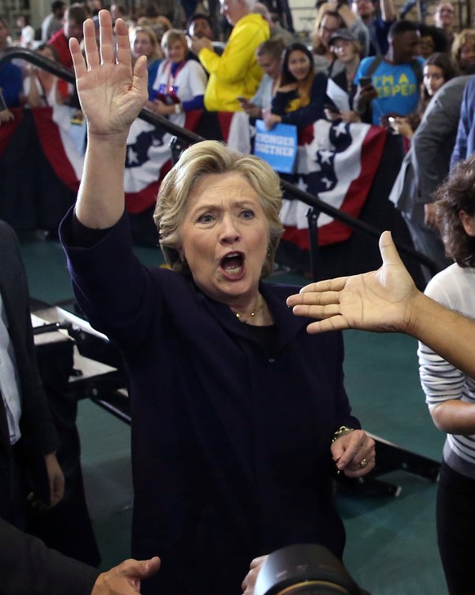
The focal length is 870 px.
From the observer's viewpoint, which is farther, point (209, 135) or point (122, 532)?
point (209, 135)

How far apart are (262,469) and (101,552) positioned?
163 cm

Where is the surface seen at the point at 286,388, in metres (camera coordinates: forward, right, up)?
(1.82, 0.10, -0.19)

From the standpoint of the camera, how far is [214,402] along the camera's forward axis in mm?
1754

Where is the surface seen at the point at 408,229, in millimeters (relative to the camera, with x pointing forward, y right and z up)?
(5793, 1135, 450)

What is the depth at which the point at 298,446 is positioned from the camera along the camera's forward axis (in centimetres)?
183

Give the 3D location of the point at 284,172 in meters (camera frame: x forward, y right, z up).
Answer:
(6.48, 0.35, 0.93)

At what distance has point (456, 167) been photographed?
213 centimetres

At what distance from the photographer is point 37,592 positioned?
153 cm

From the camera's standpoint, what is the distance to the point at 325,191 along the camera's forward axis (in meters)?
6.28

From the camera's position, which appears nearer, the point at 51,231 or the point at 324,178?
the point at 324,178

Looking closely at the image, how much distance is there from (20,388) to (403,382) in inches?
108

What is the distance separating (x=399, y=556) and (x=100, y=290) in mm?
1962

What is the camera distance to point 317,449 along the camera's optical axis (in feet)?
6.12

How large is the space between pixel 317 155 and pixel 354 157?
13.1 inches

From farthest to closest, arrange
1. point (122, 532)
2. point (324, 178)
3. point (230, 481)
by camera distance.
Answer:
point (324, 178)
point (122, 532)
point (230, 481)

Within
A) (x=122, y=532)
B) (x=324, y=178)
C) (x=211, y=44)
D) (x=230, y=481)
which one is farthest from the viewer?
(x=211, y=44)

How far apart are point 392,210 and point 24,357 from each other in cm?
402

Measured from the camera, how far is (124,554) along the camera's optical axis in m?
3.17

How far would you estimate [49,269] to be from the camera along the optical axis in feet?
23.8

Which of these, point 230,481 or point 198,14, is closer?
point 230,481

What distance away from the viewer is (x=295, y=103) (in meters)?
6.38

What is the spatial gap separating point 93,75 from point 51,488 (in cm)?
135
